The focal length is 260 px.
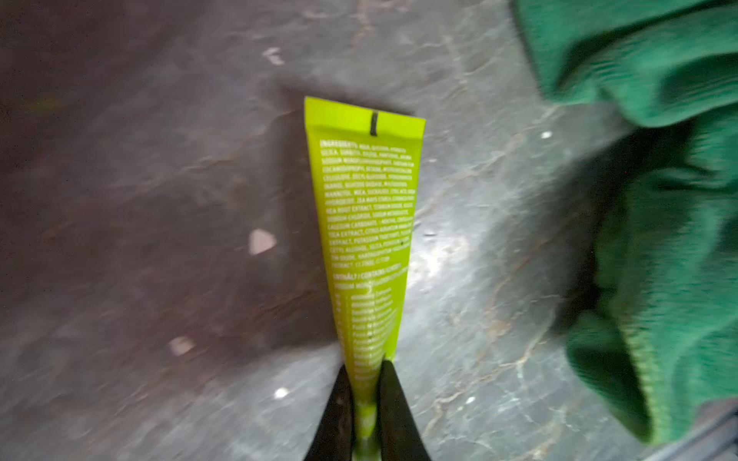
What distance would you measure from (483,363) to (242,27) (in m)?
0.167

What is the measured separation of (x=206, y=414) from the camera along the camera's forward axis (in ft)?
0.350

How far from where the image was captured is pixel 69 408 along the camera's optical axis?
0.312 feet

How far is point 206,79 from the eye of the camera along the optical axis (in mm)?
83

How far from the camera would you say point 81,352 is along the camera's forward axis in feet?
0.302

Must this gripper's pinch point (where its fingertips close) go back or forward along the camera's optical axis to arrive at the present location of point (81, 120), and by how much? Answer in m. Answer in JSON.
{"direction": "back", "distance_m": 0.017}

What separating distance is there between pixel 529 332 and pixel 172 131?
0.575ft

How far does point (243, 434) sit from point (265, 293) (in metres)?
0.062

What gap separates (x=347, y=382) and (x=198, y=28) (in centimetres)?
11.3

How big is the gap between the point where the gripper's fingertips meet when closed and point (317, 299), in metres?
0.033

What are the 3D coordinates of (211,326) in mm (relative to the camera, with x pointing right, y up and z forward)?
(-60, -35, 100)

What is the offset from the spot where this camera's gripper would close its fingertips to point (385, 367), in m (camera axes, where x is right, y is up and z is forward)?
(0.006, 0.006, -0.008)

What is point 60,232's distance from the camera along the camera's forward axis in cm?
8.3

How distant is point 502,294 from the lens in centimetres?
12.6

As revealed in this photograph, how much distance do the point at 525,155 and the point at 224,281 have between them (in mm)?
133

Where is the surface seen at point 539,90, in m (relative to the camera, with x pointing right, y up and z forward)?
(0.072, 0.054, 0.108)

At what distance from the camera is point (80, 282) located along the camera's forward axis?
3.44 inches

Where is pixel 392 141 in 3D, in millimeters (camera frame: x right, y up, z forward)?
(8, 27, 85)

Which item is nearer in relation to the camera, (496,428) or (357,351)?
(357,351)

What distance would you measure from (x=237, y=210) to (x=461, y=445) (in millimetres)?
159

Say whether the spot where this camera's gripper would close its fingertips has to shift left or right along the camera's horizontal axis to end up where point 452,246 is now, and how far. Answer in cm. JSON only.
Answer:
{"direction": "right", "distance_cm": 3.8}

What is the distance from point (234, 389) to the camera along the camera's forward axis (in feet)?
0.350

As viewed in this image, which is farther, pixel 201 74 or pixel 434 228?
pixel 434 228

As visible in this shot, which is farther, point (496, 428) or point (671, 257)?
point (496, 428)

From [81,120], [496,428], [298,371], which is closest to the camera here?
[81,120]

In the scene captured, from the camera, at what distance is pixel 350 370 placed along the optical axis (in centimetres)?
8.3

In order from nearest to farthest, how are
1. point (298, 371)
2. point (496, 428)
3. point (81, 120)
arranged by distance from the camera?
1. point (81, 120)
2. point (298, 371)
3. point (496, 428)
